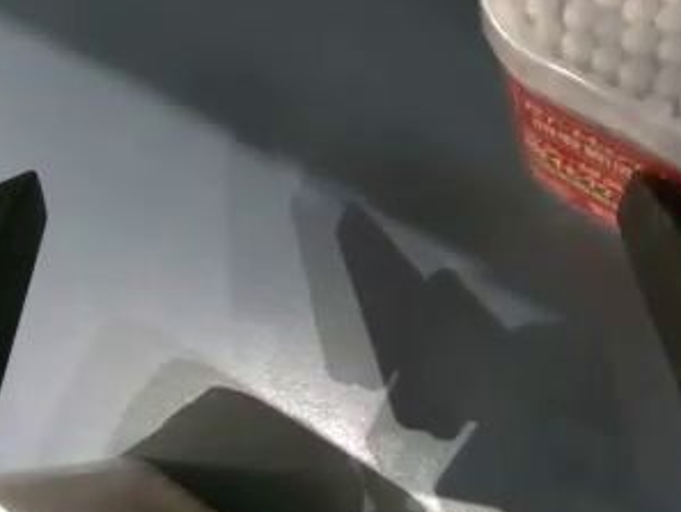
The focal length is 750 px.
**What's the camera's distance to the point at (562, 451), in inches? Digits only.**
7.1

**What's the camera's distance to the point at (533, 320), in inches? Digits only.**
7.4

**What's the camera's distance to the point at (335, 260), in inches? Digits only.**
8.2

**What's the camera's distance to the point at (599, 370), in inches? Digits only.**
7.1

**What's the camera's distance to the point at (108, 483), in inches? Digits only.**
7.0

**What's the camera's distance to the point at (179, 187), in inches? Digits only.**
8.9

